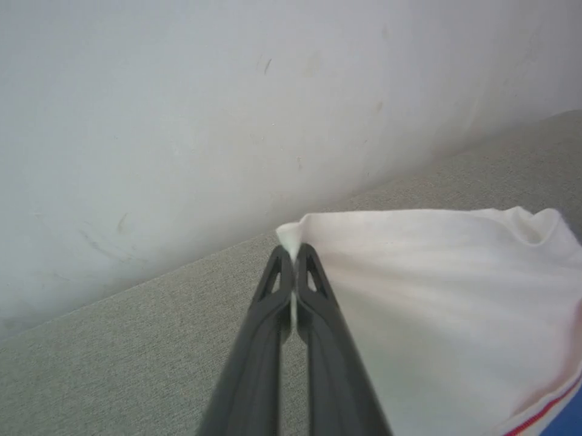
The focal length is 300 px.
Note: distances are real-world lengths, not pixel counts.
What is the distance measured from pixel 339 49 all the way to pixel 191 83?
16.0 centimetres

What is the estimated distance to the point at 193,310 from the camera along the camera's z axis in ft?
0.837

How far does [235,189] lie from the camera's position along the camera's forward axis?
39.7 centimetres

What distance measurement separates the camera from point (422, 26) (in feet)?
1.090

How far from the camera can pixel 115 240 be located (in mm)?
385

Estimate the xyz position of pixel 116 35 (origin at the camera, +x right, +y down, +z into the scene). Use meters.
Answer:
(-0.147, -0.153, 0.247)

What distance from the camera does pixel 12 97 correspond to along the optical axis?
0.821 ft

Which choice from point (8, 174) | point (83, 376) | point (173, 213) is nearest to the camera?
point (83, 376)

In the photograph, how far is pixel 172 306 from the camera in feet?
0.856

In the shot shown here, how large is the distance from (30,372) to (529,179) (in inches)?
19.61

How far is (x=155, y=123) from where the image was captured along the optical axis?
30.7 cm

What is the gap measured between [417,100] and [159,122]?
0.328 m

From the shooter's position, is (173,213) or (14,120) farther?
(173,213)

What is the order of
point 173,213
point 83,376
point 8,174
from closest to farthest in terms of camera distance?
1. point 83,376
2. point 8,174
3. point 173,213

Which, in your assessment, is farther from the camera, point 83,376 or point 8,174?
point 8,174

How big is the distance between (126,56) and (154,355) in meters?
0.250

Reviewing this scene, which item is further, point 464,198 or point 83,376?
point 464,198

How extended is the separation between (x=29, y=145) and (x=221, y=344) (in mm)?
257

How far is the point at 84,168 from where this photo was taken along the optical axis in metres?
0.312

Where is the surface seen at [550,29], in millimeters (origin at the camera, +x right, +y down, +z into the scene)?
(379, -276, 398)

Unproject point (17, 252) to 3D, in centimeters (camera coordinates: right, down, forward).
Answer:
(-31.6, 4.0, 35.0)

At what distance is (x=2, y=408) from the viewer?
0.702 feet

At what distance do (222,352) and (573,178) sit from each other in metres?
0.393
